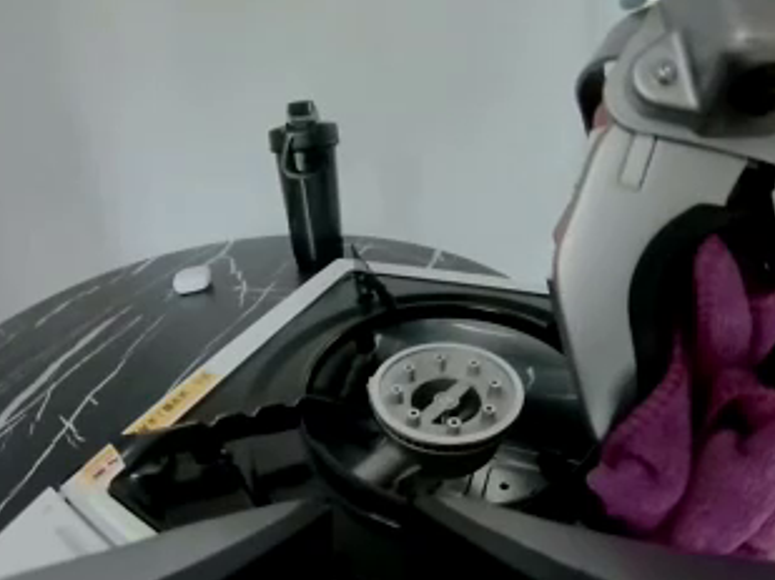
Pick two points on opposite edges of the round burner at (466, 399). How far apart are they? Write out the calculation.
Real span: about 6.7 cm
Opposite edges: (369, 399), (522, 399)
Apparent span = 522 - 369 = 153 px
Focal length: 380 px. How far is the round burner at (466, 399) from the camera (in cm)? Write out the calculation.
Distance from the camera = focal length * real span / apparent span = 380 * 6.7 / 153 = 16.6 cm
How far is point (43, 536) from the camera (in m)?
0.10
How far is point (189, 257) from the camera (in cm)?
62.0
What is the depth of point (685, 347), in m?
0.08
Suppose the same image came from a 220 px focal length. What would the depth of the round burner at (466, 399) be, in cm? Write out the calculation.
Distance from the camera = focal length * real span / apparent span = 220 * 6.7 / 153 = 9.6 cm
